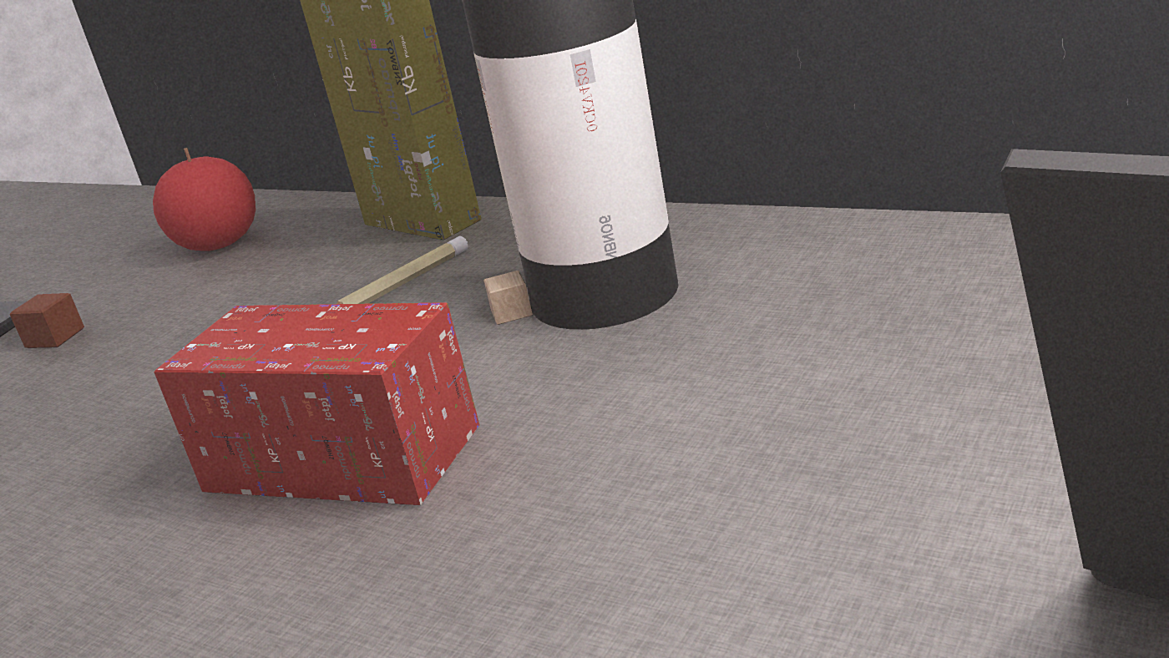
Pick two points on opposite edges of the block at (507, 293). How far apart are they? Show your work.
True size ≈ 2.7 cm
Endpoints: (502, 275), (514, 320)
Size in pixels = √((514 − 502)² + (320 − 275)²) = 47 px
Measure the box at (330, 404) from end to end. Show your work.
True size ≈ 14.2 cm
Endpoints: (167, 407), (473, 403)
Size in pixels = √((473 − 167)² + (407 − 403)²) = 306 px
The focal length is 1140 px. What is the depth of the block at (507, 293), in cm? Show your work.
Distance from the camera = focal length × true size ÷ size in pixels = 1140 × 2.7 ÷ 47 = 65.5 cm
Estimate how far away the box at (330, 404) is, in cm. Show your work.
Distance from the camera = focal length × true size ÷ size in pixels = 1140 × 14.2 ÷ 306 = 52.9 cm
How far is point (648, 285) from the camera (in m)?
0.63
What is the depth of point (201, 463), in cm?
54.3
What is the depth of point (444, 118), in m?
0.78
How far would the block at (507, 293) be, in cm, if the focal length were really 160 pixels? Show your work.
Distance from the camera = focal length × true size ÷ size in pixels = 160 × 2.7 ÷ 47 = 9.2 cm
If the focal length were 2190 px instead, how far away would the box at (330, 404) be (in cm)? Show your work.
Distance from the camera = focal length × true size ÷ size in pixels = 2190 × 14.2 ÷ 306 = 101.6 cm
